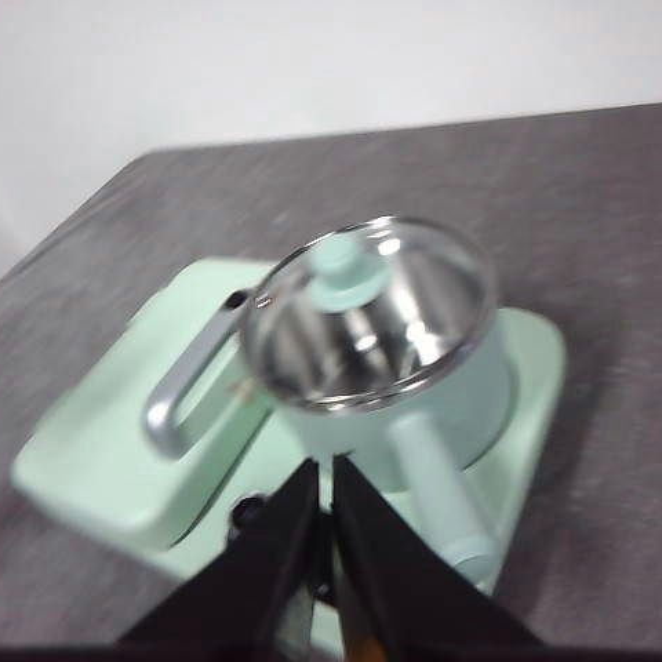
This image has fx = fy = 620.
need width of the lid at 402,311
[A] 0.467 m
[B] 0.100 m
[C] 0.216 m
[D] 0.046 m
[B] 0.100 m
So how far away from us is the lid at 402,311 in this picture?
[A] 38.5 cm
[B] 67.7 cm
[A] 38.5 cm
